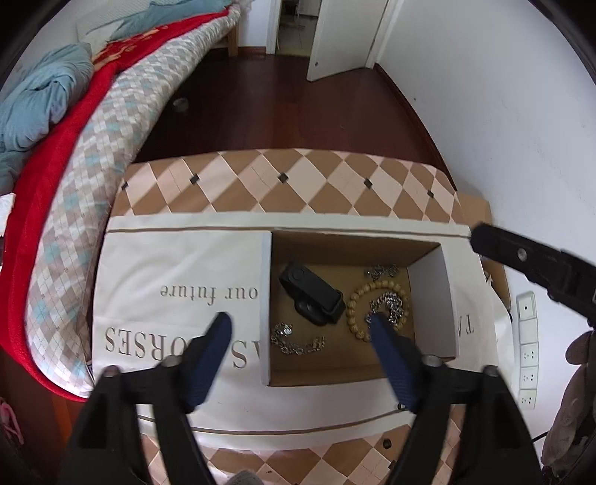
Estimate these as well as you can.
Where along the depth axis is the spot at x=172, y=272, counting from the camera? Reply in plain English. The depth of the spot at x=172, y=272 is 9.0 inches.
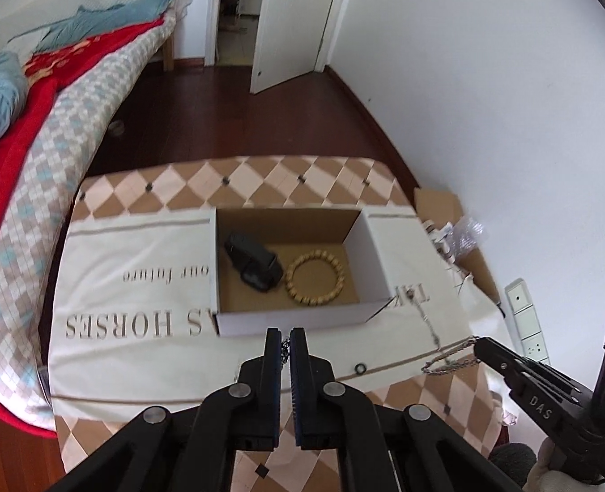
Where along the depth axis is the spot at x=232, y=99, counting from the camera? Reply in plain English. The depth of the spot at x=232, y=99 is 55.7 inches.
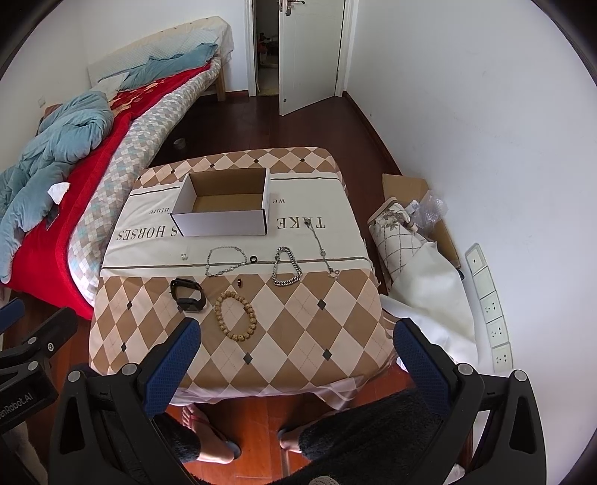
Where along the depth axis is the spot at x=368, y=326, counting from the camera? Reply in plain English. The depth of the spot at x=368, y=326 is 13.9 inches.
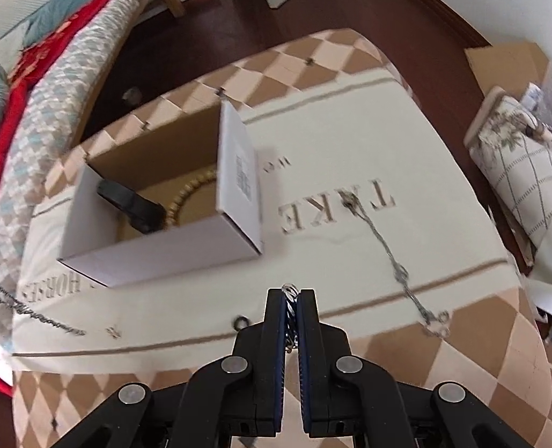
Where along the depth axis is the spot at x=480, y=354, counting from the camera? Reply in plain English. The depth of the spot at x=480, y=354 is 7.2 inches.
